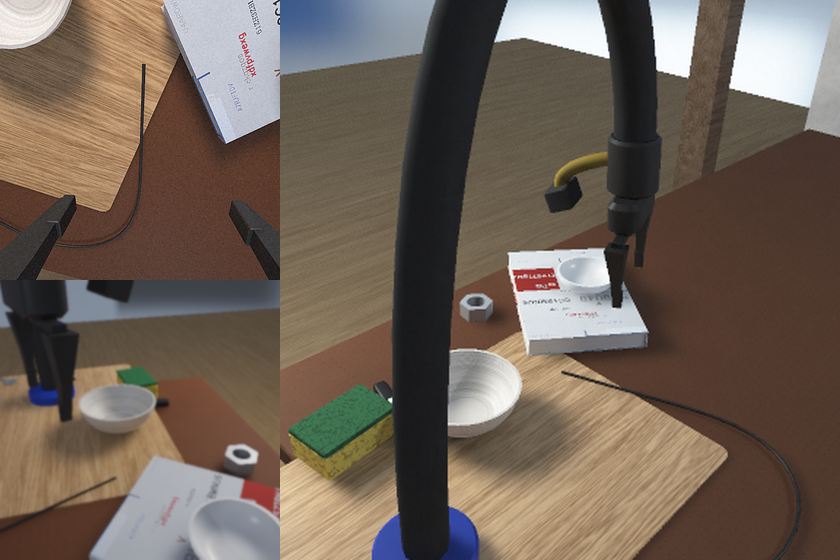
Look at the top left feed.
Work out how far the book seen at (244, 59) is from the camera's viewpoint. Tell me briefly.
17.7 cm, roughly.
Point (62, 123): more than 10 cm from the lens or not? (yes/no)
Yes
Is the distance from the camera to point (206, 175) smaller than the distance from the camera to point (261, 275)? (yes/no)
Yes
What's the range from the camera to point (170, 182)? Tell me briefly.
Roughly 26.5 cm.
How long would a straight line from point (261, 275) to point (180, 167) be? Tell me briefly.
They're about 28.0 cm apart.
What's the depth to point (225, 31)? Tell me briefly.
Depth: 16.8 cm.
Estimate the true distance between the book seen at (244, 59) and point (170, 182). Tell me briefly.
Roughly 17.1 cm in a straight line.
